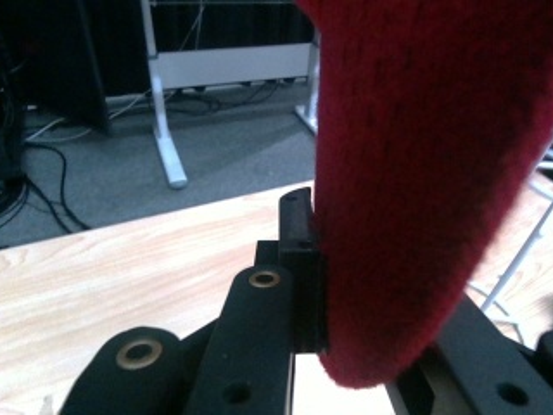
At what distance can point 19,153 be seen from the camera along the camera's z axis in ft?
5.037

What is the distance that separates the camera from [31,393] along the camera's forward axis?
304mm

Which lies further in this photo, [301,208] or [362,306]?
[301,208]

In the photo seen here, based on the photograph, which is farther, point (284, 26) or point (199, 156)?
point (284, 26)

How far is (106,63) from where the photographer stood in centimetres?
183.8

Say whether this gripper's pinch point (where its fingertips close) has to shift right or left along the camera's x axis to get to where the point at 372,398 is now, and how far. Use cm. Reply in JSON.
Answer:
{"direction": "right", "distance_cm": 6.9}

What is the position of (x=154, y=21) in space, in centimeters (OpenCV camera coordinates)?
(-53.4, -81.6, 165.5)

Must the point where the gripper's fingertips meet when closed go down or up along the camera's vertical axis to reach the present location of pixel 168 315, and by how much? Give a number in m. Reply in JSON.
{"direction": "down", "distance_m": 0.097}

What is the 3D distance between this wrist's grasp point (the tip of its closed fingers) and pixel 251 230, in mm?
351

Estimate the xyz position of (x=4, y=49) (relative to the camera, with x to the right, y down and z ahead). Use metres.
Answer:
(-1.118, -0.650, 1.563)

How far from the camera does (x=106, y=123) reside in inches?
59.09

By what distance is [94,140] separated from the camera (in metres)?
1.718

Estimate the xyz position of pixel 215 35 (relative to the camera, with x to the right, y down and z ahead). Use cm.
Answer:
(-29.0, -81.6, 178.6)

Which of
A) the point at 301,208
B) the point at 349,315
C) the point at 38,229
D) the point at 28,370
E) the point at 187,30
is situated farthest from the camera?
the point at 187,30

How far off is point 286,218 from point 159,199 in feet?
4.618

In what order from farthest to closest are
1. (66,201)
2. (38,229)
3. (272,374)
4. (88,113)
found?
(88,113) > (66,201) > (38,229) > (272,374)

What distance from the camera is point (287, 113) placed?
6.713 ft

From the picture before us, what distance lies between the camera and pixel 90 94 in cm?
144.6

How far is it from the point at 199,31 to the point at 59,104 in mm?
692

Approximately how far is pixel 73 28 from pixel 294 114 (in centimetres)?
109.4

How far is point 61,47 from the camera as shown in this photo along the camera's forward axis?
4.550ft

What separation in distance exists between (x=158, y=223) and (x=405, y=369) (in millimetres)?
426

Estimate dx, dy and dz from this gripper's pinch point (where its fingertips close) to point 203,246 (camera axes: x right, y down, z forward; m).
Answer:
(-0.097, 0.038, 0.324)

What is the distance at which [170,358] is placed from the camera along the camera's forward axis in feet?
0.190

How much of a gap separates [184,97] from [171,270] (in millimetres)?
1874

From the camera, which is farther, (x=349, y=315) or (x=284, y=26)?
(x=284, y=26)
